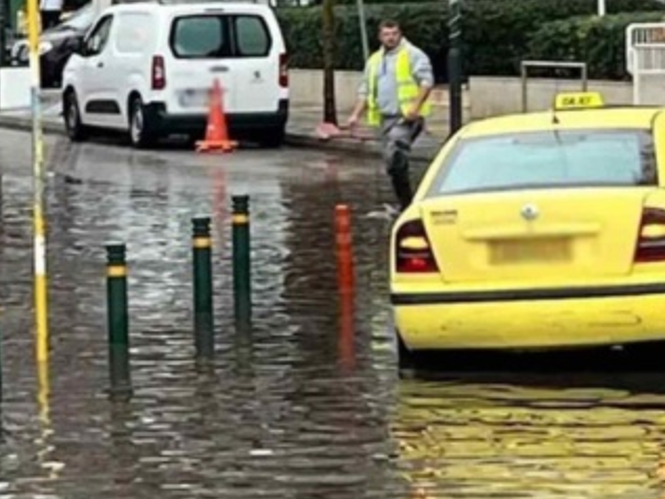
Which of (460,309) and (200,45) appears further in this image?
(200,45)

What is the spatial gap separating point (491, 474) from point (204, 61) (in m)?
23.5

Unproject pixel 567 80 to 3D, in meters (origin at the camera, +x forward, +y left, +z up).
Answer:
(35.72, -2.88, 2.07)

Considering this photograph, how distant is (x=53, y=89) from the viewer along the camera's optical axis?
50.8 m

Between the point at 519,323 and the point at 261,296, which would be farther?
the point at 261,296

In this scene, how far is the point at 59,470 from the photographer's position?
39.1 feet

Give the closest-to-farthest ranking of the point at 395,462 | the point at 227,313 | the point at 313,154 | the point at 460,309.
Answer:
the point at 395,462 < the point at 460,309 < the point at 227,313 < the point at 313,154

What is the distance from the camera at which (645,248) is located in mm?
13802

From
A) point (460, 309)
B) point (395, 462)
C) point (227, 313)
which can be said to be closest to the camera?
point (395, 462)

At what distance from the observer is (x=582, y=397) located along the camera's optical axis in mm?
13626

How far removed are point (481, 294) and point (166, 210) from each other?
12193 mm

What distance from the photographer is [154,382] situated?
48.1 ft

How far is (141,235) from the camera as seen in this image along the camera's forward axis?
23421 millimetres

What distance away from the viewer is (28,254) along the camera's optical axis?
2223cm

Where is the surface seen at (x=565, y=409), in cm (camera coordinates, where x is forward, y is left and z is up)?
(1323, -106, -73)

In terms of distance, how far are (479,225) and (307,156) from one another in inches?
786

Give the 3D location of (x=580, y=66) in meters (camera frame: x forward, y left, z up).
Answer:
(34.35, -2.92, 2.17)

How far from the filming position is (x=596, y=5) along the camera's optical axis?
41254 millimetres

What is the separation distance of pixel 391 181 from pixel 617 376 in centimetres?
1228

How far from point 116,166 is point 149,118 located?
7.95ft

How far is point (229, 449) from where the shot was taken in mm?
12411

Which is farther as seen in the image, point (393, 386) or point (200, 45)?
point (200, 45)

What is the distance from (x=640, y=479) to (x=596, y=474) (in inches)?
7.9
